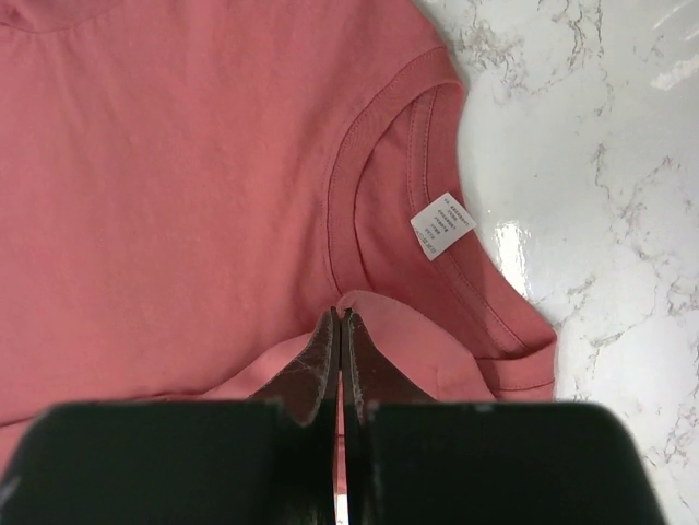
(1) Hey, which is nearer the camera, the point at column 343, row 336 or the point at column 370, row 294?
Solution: the point at column 343, row 336
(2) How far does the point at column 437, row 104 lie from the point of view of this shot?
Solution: 23.7 cm
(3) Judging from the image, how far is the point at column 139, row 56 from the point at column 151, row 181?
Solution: 8.1 cm
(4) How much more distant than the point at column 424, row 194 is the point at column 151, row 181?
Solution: 4.6 cm
